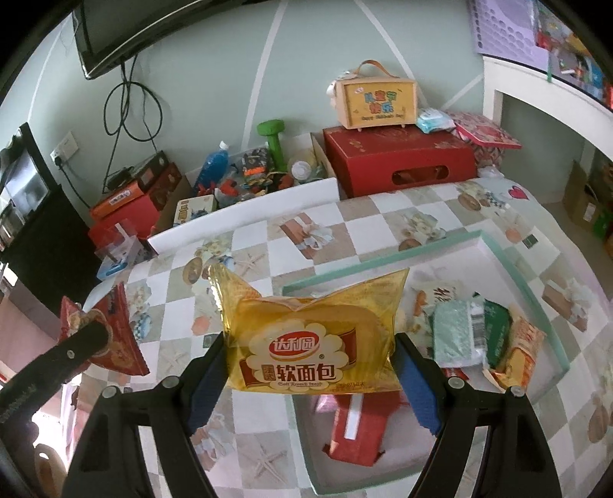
What is the distance between the surface at [323, 192] and the yellow soft-bread packet at [310, 337], measured point to point? I need it in m.
0.355 meters

Compare the yellow soft-bread packet at [310, 337] with the surface at [327, 206]: which one is closer to the camera?
the yellow soft-bread packet at [310, 337]

Depth estimate for the surface at [323, 192], please. I need it in m.
0.408 meters

Pick the nearer of the red packet at [356, 429] and the surface at [497, 332].
the red packet at [356, 429]

